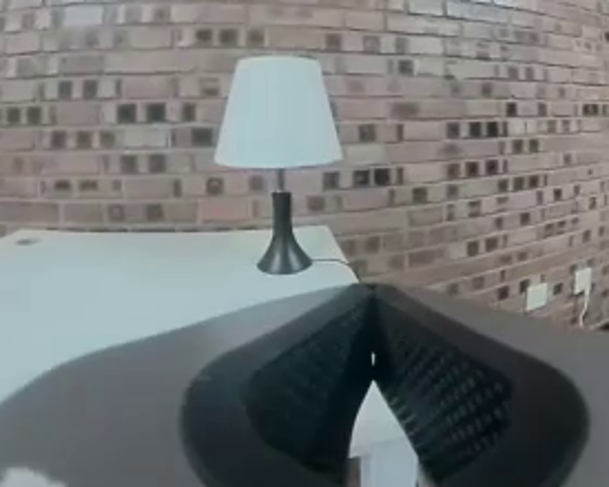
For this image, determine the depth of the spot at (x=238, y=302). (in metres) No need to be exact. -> roughly 0.53 m
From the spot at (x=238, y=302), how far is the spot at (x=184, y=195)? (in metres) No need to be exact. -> roughly 0.40 m
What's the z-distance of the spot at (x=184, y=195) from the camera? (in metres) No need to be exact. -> roughly 0.82 m
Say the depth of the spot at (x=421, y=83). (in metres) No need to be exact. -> roughly 0.78 m
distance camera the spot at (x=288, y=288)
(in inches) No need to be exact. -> roughly 22 in
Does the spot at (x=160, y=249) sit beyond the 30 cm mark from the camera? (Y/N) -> Y
